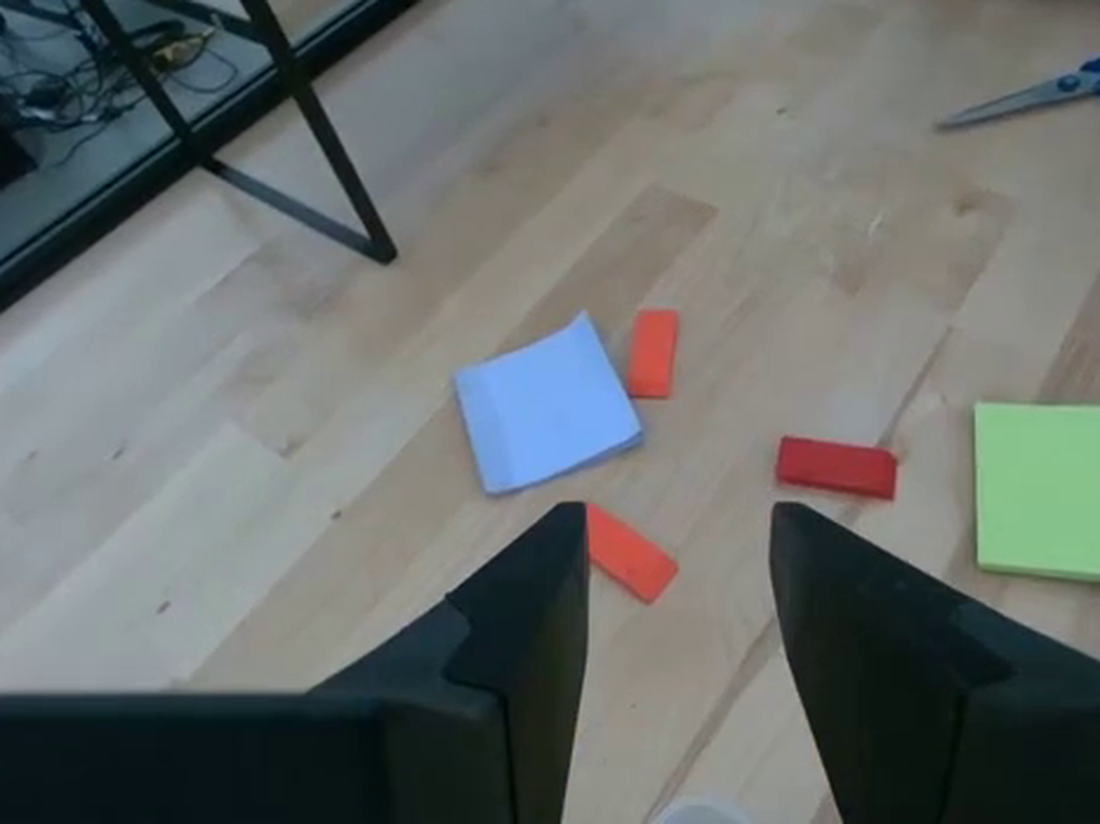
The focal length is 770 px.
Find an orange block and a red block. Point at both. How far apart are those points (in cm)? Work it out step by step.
Orange block: at (651, 344), depth ~ 37.6 cm
Red block: at (830, 467), depth ~ 32.4 cm
Gap across the image ~ 9.2 cm
Depth gap = 37.6 - 32.4 = 5.2 cm
Distance = sqrt(gap across the image**2 + depth gap**2) = sqrt(9.2**2 + 5.2**2) = 10.6 cm
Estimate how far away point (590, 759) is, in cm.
27.8
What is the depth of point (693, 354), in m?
0.375
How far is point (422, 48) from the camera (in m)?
0.575
